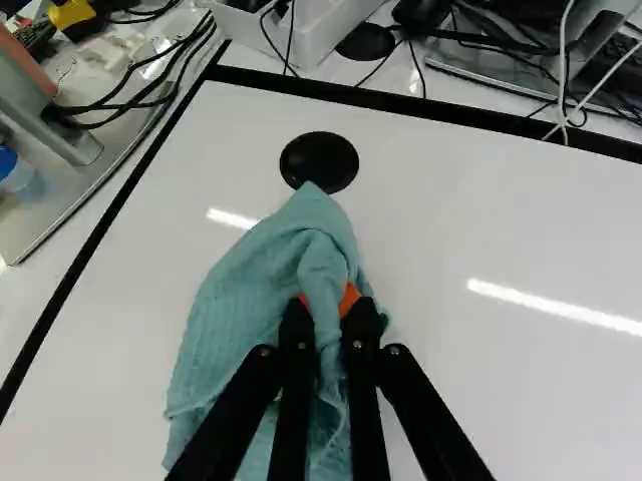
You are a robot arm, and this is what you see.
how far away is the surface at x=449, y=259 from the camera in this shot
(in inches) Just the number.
9.0
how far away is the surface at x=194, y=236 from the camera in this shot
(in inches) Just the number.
9.5
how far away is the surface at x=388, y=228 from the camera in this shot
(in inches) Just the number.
9.5
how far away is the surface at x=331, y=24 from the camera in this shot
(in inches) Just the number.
11.8
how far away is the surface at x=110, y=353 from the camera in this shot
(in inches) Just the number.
7.9
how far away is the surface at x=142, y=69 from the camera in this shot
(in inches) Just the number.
15.4
